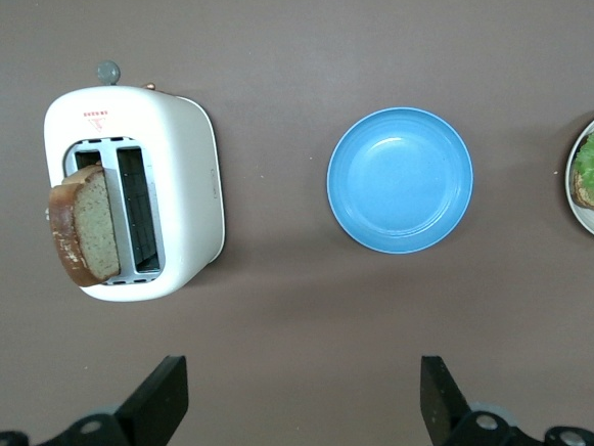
### A snug case is made for the bread at (80,212) and another for the plate at (401,166). Which case should the gripper reach for to store the bread at (80,212), the bigger box or the smaller box?
A. the bigger box
B. the smaller box
B. the smaller box

### As a diptych made by cutting this image in two, which panel shows the plate at (401,166), left or right?
A. right
B. left
A. right

### The plate at (401,166) should sit in the middle of the final image. Adding canvas is not allowed, only trimming: which side, right or left?
A. right
B. left
B. left

### Holding which one near the lens would still let the robot see more of the scene, the bread at (80,212) or the plate at (401,166)?
A. the bread
B. the plate
A. the bread

### To slide the toaster at (150,138) away from the centre of the photo, which side of it should I push, right or left?
A. right
B. left
A. right

